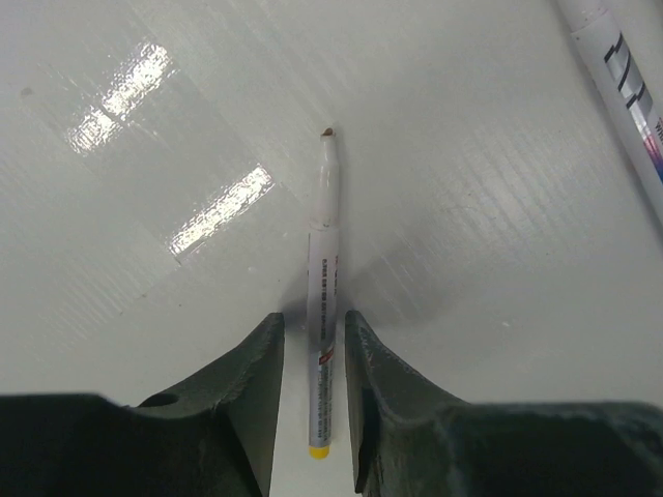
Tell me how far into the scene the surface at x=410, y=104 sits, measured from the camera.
12 cm
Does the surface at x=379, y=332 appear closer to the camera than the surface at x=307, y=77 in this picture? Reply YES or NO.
NO
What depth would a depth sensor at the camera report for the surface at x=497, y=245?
13 cm
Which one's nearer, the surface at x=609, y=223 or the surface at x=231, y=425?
The surface at x=231, y=425
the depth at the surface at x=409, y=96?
12 cm
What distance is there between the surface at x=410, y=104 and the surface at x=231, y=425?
10 cm
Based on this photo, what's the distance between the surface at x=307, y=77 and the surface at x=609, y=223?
11 cm
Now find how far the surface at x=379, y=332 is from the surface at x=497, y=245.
5 cm
